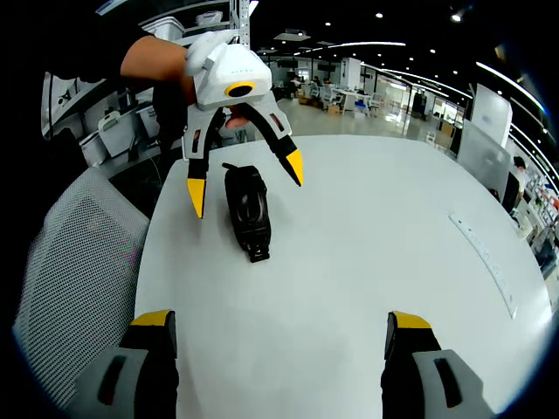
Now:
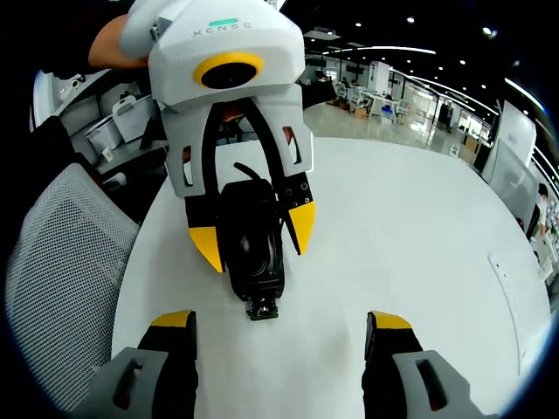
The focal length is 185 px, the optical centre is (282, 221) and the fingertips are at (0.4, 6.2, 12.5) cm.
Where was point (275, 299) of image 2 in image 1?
[266, 245]
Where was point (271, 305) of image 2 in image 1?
[263, 248]
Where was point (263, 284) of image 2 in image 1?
[257, 230]
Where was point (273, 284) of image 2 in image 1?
[263, 230]
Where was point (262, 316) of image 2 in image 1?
[258, 257]
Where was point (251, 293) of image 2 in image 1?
[249, 241]
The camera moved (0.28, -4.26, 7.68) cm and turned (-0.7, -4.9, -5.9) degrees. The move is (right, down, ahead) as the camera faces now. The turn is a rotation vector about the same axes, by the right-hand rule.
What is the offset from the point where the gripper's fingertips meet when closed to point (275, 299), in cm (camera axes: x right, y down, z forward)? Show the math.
Same point in image 1: (266, 245)
Lens distortion: too large to triangulate
Depth by eye ≈ 15.8 cm
Right of the camera ≈ -0.6 cm
Down from the camera ≈ 7.1 cm
From the fingertips = (right, down, depth) − fingertips = (-0.6, 7.1, 15.8) − (0.4, 6.2, 12.5) = (-1.0, 0.9, 3.3) cm
Between the fingers? no
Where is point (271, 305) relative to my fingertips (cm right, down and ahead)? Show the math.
Same point in image 1: (263, 248)
Lens distortion: too large to triangulate
Depth by eye ≈ 14.1 cm
Right of the camera ≈ -0.9 cm
Down from the camera ≈ 6.9 cm
From the fingertips = (right, down, depth) − fingertips = (-0.9, 6.9, 14.1) − (0.4, 6.2, 12.5) = (-1.3, 0.7, 1.6) cm
Between the fingers? no
